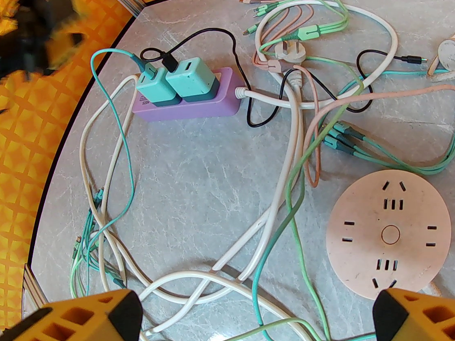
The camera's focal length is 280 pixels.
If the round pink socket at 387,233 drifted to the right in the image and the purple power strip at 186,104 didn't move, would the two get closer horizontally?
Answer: no
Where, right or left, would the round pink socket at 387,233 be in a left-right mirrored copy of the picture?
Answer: left
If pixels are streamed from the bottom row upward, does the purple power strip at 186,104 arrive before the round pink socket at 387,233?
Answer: no
